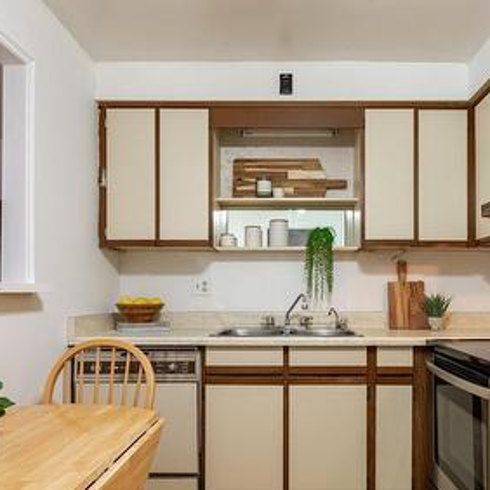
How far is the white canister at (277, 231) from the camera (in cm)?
287.9
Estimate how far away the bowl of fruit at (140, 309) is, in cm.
274.3
